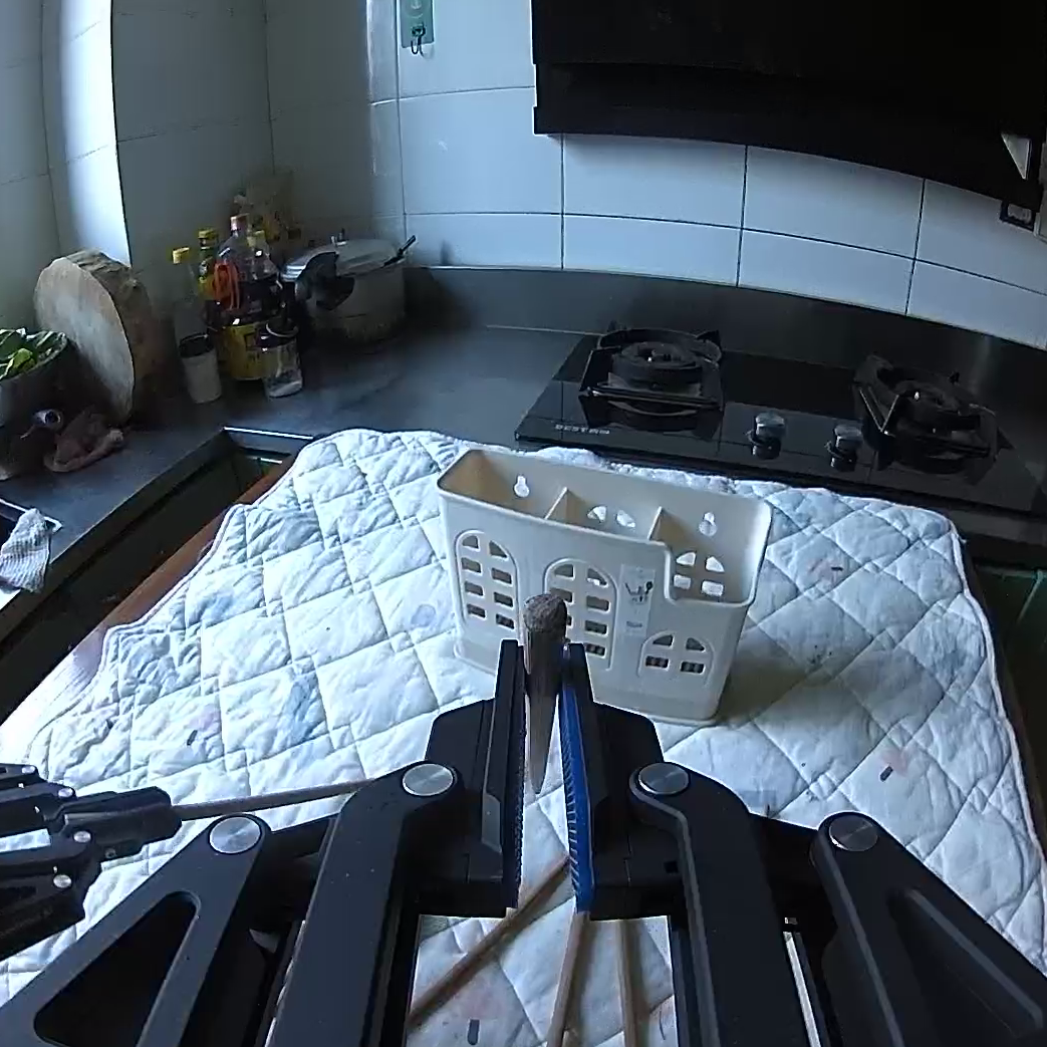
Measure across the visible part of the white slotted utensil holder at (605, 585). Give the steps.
Physical size ≈ 18.7 cm
Opposite edges: (446, 557), (746, 617)
Size in the image = √((746 − 446)² + (617 − 557)²) = 306 px
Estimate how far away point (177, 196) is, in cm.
91.0
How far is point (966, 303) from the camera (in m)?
0.894
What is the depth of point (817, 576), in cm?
50.5
